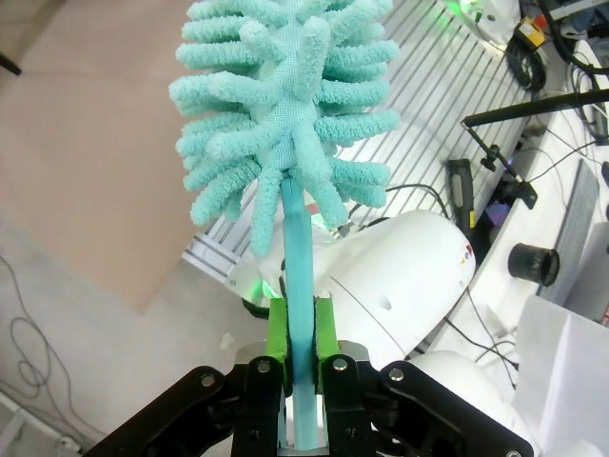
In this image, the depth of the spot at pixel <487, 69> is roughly 73.4 centimetres.
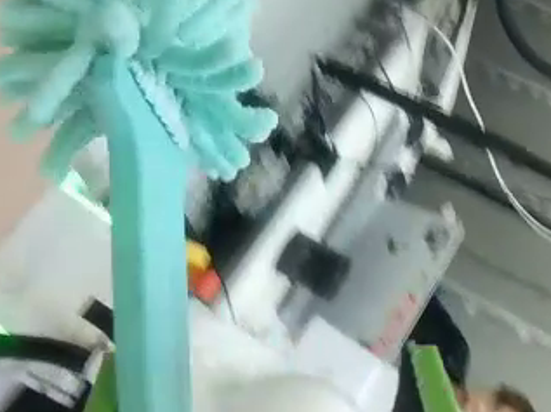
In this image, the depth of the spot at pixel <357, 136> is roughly 107.1 centimetres.
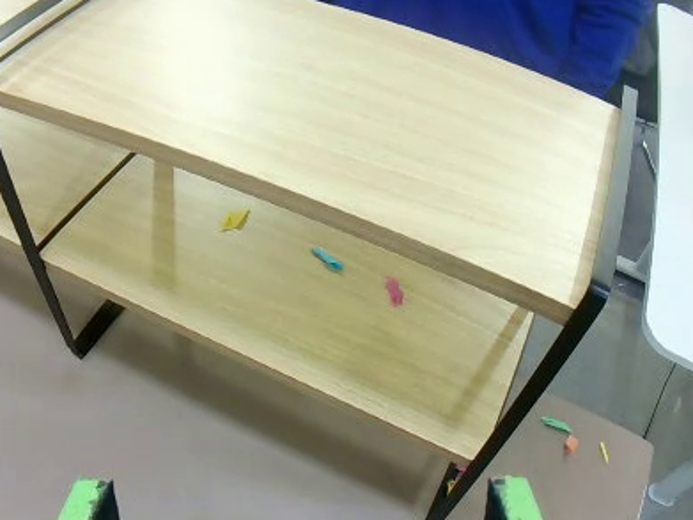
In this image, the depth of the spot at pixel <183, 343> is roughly 64.8 centimetres.
